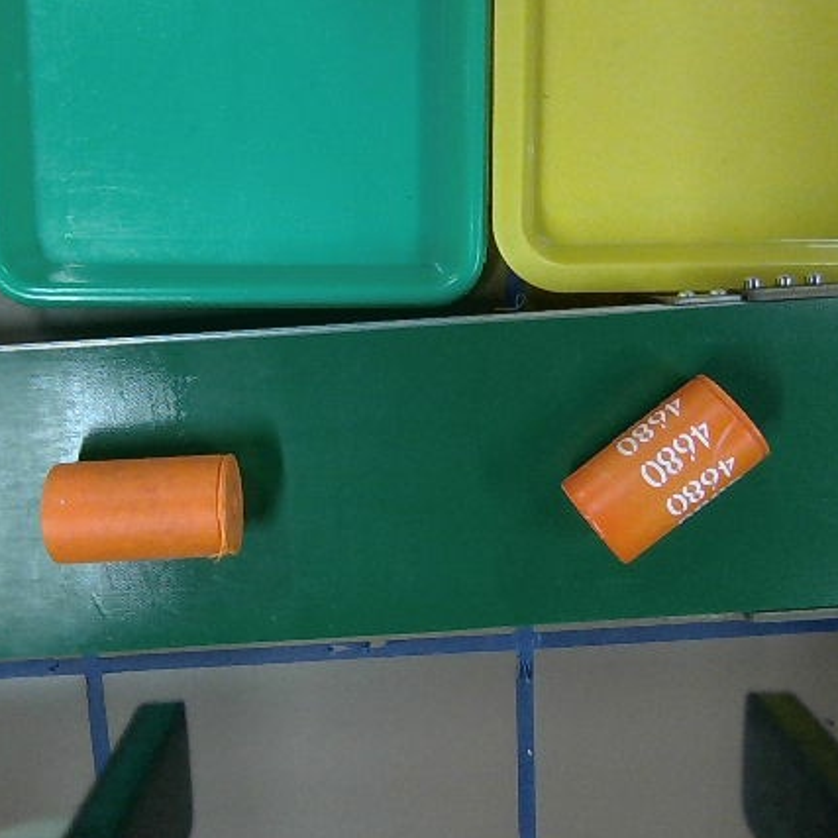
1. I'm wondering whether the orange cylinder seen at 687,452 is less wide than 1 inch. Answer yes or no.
No.
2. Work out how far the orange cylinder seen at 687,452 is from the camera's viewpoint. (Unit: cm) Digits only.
40.1
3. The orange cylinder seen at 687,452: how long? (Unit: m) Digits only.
0.083
